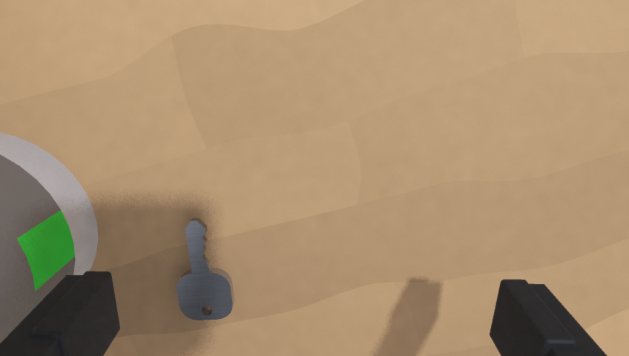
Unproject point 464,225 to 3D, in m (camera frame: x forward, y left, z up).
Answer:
(0.146, -0.052, -0.016)

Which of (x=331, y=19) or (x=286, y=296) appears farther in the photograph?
(x=286, y=296)

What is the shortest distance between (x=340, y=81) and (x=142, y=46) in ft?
0.201

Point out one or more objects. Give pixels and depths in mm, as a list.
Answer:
- key (203, 280): 148 mm

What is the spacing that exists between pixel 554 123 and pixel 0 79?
175mm

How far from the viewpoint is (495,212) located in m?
0.144

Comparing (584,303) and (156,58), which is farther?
(584,303)

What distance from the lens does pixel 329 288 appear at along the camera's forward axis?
0.502 feet

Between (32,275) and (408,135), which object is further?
(408,135)

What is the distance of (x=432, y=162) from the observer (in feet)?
0.456

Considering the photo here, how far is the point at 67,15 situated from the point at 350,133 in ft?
0.303

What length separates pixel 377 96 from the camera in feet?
0.434

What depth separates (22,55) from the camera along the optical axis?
129 mm

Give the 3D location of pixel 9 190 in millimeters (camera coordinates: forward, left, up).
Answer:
(114, 83, -4)

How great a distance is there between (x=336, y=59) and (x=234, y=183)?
0.171 ft

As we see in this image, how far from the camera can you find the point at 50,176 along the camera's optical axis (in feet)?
0.429

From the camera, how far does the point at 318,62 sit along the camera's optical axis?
0.129m

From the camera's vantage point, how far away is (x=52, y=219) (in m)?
0.123
